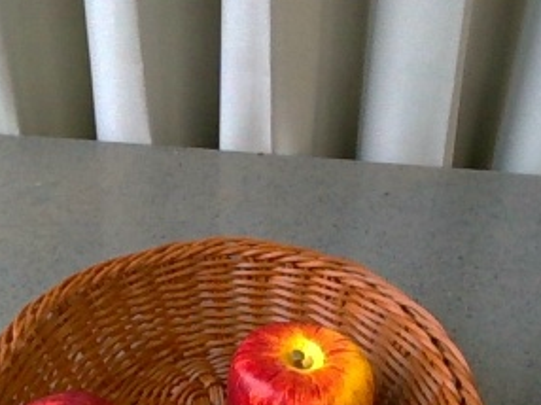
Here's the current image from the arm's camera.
- What's the distance from my viewpoint to the spot at 23,351?
A) 36.7 cm
B) 24.1 cm
- A) 36.7 cm
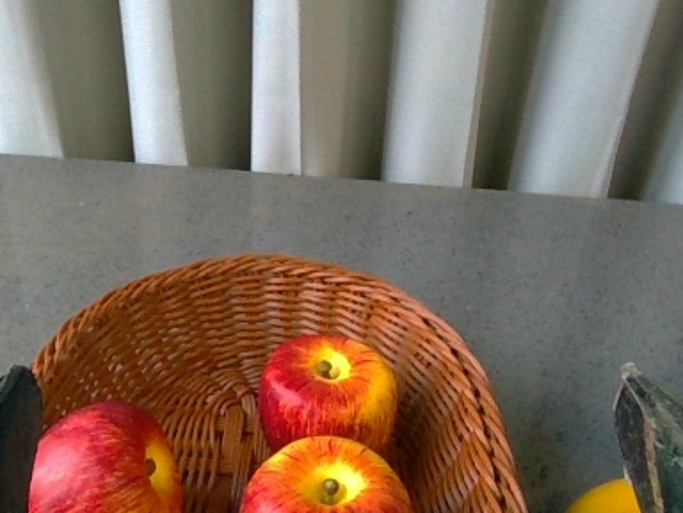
- What's the distance from my viewpoint to the spot at 594,260?
A) 60.8 cm
B) 126.2 cm
- A) 60.8 cm
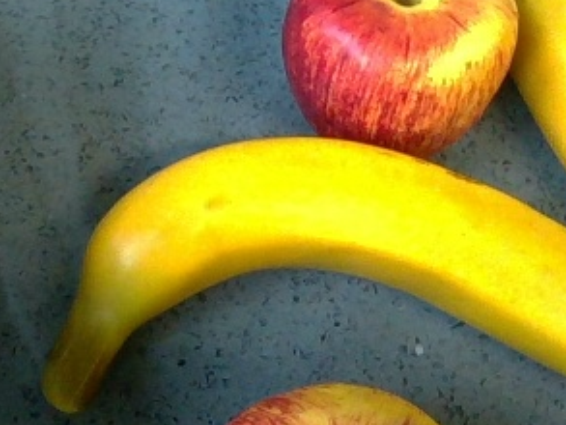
- What's the distance from my viewpoint to the spot at 128,329?
A) 10.8 cm
B) 2.7 cm
C) 21.7 cm
D) 5.4 cm
- C) 21.7 cm
